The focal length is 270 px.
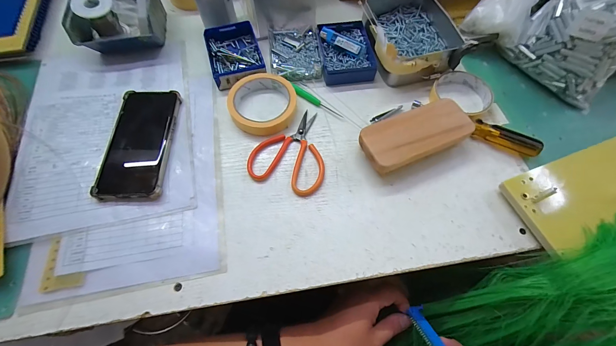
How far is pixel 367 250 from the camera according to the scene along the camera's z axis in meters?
0.314

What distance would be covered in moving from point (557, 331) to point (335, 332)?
0.229 meters

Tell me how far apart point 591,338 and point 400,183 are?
229mm

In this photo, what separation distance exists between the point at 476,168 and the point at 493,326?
0.626ft

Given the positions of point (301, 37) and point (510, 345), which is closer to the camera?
point (510, 345)

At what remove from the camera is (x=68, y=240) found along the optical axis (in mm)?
319

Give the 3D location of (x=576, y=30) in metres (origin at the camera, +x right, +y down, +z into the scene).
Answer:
(0.335, -0.179, 0.340)

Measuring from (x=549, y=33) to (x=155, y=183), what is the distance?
55.5cm

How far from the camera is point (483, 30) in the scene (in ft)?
1.383

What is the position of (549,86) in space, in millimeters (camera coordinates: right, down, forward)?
(359, -130, 405)

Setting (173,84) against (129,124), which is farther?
(173,84)

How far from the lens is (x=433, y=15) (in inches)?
17.94

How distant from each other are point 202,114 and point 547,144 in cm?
48.3

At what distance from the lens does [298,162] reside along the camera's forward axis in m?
0.358

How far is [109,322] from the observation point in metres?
0.285

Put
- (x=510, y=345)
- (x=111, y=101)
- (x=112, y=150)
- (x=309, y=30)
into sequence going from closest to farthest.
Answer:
(x=510, y=345), (x=112, y=150), (x=111, y=101), (x=309, y=30)

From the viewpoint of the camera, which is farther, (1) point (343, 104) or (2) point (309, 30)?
(2) point (309, 30)

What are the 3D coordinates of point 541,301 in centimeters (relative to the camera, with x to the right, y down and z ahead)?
(24.5, 13.4, 28.5)

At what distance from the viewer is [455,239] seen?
0.318m

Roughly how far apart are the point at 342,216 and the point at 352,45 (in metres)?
0.275

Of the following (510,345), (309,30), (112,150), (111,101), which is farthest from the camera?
(309,30)

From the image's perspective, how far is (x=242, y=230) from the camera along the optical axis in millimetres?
322

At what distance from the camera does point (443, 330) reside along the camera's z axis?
0.349 m
